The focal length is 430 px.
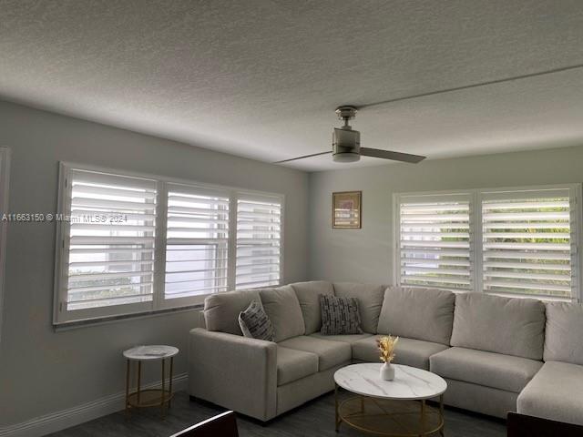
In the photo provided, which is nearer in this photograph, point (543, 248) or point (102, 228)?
point (102, 228)

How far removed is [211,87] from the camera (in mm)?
2707

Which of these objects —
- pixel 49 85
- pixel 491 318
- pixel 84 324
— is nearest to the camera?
pixel 49 85

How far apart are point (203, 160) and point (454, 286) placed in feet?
10.1

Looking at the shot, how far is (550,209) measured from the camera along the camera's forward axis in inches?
170

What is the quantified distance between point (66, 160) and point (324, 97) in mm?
2072

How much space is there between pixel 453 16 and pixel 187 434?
187 centimetres

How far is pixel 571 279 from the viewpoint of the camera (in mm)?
4176

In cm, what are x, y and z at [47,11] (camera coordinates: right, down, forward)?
(-101, -86, 179)

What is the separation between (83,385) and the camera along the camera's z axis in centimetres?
346

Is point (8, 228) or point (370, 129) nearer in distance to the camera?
point (8, 228)

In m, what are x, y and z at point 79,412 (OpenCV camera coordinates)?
(-1.67, 1.54, 3.41)

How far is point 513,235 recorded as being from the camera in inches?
175

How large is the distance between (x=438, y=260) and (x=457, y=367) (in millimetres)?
1497

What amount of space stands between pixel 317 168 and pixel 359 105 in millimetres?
2796

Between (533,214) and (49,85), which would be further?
(533,214)

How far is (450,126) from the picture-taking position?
3.54 m

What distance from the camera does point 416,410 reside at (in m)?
3.71

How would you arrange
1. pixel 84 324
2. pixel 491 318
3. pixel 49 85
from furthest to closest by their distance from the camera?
pixel 491 318 > pixel 84 324 > pixel 49 85

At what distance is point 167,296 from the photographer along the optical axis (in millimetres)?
4078

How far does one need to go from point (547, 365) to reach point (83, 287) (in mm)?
3824

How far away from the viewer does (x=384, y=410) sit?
366cm

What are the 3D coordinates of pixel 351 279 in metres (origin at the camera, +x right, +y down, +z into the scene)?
(0.78, 0.79, 5.65)
